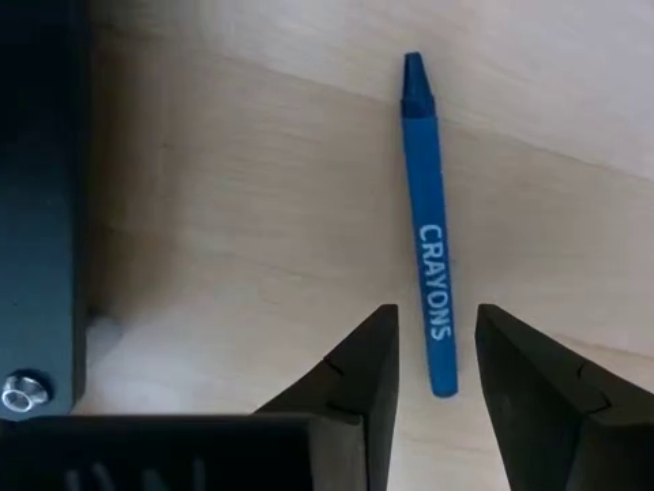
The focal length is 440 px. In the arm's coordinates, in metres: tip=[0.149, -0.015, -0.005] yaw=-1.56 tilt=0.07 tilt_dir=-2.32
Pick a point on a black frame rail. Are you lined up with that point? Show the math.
Black frame rail: pixel (14, 205)
Where the gripper would land: (431, 319)
Gap right in the image: about -0.082 m
Gap up in the image: about 0.036 m
Image right, in the arm's axes = (cos(yaw), sin(yaw)) = (cos(-1.56), sin(-1.56)) = (0.011, -1.000)
Image up, in the arm's axes = (-sin(yaw), cos(yaw)) = (1.000, 0.011)
Move = gap right * image right + gap up * image up = -0.082 * (0.011, -1.000) + 0.036 * (1.000, 0.011) = (0.035, 0.082) m
Target = tip + move = (0.149, -0.015) + (0.035, 0.082) = (0.184, 0.067) m
Distance to move = sqrt(0.035^2 + 0.082^2) = 0.089 m
Lined up (within 0.02 m)? 0.089 >= 0.02, so no
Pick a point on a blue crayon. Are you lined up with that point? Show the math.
Blue crayon: pixel (428, 233)
Where the gripper would land: (431, 319)
Gap right in the image: about -0.001 m
Gap up in the image: about 0.023 m
Image right, in the arm's axes = (cos(yaw), sin(yaw)) = (cos(-1.56), sin(-1.56)) = (0.011, -1.000)
Image up, in the arm's axes = (-sin(yaw), cos(yaw)) = (1.000, 0.011)
Move = gap right * image right + gap up * image up = -0.001 * (0.011, -1.000) + 0.023 * (1.000, 0.011) = (0.023, 0.001) m
Target = tip + move = (0.149, -0.015) + (0.023, 0.001) = (0.172, -0.014) m
Distance to move = sqrt(0.023^2 + 0.001^2) = 0.023 m
Lined up (within 0.02 m)? 0.023 >= 0.02, so no
